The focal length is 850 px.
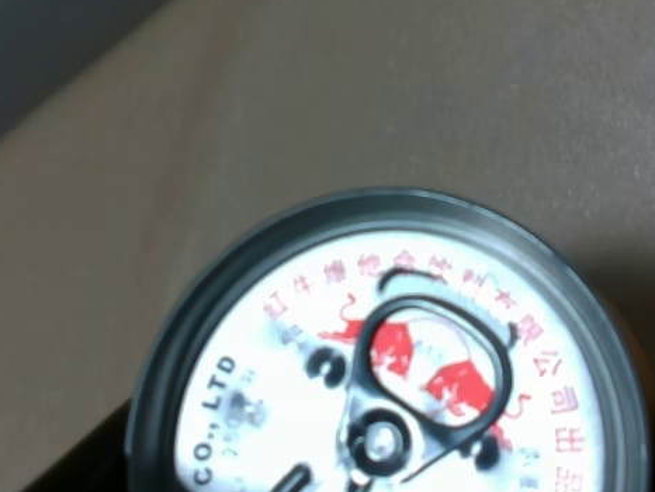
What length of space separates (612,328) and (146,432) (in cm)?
5.6

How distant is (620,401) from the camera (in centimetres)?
9.5

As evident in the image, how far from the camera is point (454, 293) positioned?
10.3cm

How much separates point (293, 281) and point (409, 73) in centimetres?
12.2

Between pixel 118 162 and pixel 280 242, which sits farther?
pixel 118 162

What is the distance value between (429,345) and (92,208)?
158 millimetres

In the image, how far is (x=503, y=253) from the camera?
102 millimetres

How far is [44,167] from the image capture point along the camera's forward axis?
0.815ft

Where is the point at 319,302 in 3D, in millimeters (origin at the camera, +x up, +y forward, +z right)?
(-7, 108, -1)

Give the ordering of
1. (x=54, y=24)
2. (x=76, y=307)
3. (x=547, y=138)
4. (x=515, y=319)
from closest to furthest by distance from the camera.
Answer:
(x=515, y=319) → (x=547, y=138) → (x=76, y=307) → (x=54, y=24)

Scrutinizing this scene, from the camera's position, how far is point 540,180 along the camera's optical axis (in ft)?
0.652

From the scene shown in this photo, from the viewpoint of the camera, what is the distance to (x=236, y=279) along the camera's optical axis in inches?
4.36

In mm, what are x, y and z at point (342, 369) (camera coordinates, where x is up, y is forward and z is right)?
(-15, 104, 2)

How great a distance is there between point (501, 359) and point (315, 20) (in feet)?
0.505

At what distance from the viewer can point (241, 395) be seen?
106 mm

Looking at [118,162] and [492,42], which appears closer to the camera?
[492,42]

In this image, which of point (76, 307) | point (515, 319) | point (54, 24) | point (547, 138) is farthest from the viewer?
point (54, 24)

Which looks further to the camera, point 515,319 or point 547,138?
point 547,138

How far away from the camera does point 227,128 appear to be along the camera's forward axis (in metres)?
0.232

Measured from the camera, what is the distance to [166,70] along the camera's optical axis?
0.244m

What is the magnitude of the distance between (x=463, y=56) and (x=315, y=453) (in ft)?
0.454

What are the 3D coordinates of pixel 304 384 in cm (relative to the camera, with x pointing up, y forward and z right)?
(-1.7, 10.5, -0.3)

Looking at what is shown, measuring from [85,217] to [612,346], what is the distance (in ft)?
0.572
